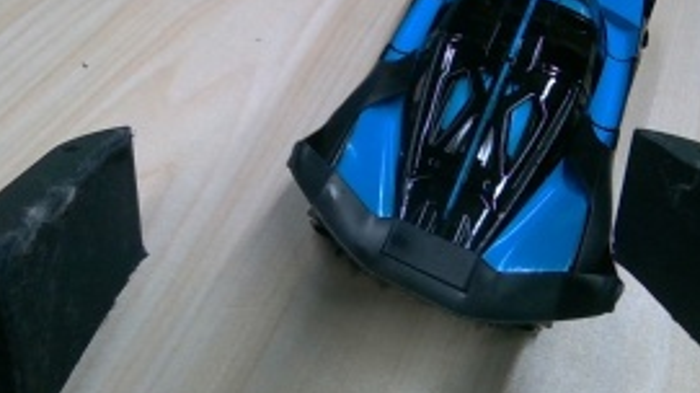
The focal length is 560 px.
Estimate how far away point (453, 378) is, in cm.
12.3
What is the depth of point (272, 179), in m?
0.153
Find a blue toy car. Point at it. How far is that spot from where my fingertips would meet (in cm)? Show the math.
Where the fingertips would meet: at (375, 153), depth ≈ 11.4 cm
Blue toy car: at (497, 127), depth ≈ 12.8 cm
Ahead = object depth − fingertip depth = 12.8 − 11.4 = 1.4 cm
Right of the fingertips ≈ 2.9 cm
Down from the fingertips ≈ -0.5 cm
Straight-line distance = √(ahead² + right² + down²) = √(1.4² + 2.9² + (-0.5)²) = 3.3 cm
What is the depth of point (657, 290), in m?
0.087
